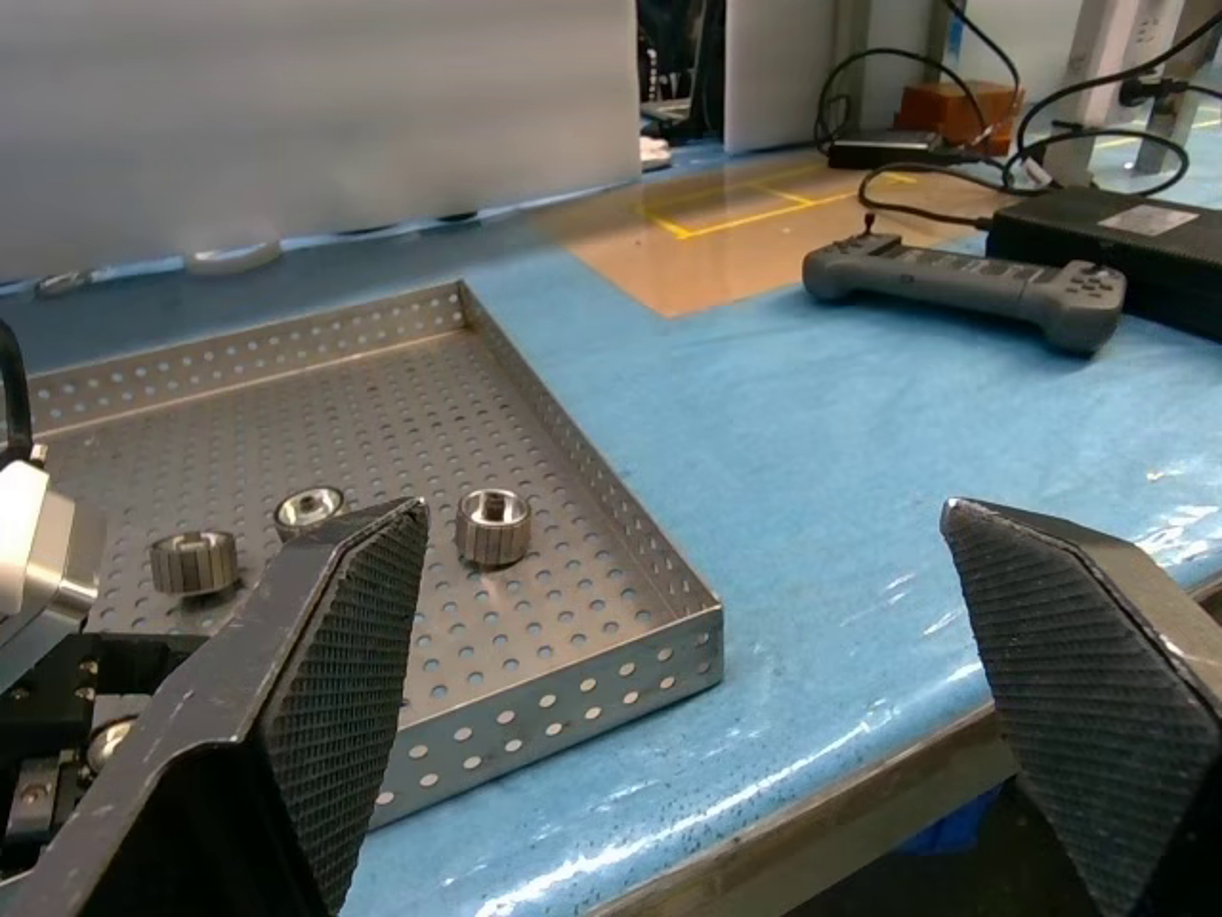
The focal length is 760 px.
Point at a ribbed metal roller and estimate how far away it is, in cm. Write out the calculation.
Location: (193, 562)
Edge pixels: (193, 532), (193, 595)
Size in pixels = 595 − 532 = 63 px
Real size ≈ 3.0 cm
Depth = focal length × real size ÷ size in pixels = 760 × 3.0 ÷ 63 = 36.2 cm
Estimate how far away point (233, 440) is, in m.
0.488
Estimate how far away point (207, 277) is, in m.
0.762
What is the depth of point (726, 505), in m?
0.383
